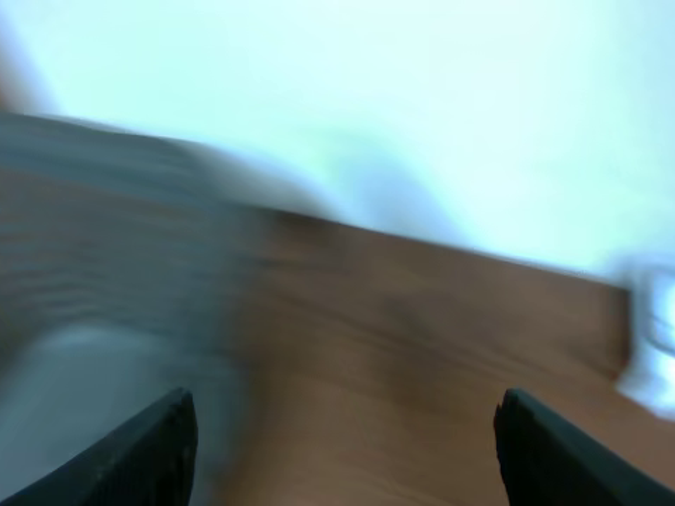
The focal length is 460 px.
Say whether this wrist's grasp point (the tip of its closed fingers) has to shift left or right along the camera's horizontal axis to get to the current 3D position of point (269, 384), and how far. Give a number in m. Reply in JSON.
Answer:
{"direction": "left", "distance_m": 0.065}

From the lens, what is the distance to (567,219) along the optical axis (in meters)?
0.497

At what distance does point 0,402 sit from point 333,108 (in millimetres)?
408

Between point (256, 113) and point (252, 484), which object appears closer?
point (252, 484)

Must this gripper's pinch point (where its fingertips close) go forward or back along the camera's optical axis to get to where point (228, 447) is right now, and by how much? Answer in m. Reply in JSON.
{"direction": "forward", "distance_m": 0.309}

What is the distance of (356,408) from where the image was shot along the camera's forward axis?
42.3 centimetres

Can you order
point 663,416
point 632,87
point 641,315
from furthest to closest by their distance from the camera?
point 641,315 → point 663,416 → point 632,87

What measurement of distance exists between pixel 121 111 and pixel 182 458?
479mm

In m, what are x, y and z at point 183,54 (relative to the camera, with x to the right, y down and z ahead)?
(-0.140, -0.181, 0.414)

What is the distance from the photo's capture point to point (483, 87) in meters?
0.395

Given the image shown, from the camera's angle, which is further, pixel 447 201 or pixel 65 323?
pixel 447 201

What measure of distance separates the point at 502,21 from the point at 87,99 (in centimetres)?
40.9

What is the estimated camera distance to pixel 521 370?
1.453ft

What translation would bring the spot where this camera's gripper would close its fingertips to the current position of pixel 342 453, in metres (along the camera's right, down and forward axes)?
(0.004, 0.143, 0.307)

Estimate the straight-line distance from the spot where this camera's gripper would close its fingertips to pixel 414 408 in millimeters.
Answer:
354

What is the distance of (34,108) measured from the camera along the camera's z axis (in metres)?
0.501

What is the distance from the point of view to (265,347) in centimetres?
45.5

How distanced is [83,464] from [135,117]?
48.9 centimetres

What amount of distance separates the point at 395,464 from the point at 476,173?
11.60 inches

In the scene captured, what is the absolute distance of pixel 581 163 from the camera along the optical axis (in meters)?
0.439

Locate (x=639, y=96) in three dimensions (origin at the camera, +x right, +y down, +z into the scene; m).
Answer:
(0.253, -0.131, 0.375)

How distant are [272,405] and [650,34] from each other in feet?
1.419

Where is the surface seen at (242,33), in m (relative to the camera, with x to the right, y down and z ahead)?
(-0.081, -0.187, 0.388)

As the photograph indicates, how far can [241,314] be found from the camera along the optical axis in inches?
18.74

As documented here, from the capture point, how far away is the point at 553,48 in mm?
356

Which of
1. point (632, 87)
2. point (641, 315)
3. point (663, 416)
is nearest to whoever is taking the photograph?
point (632, 87)

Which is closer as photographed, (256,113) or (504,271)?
(256,113)
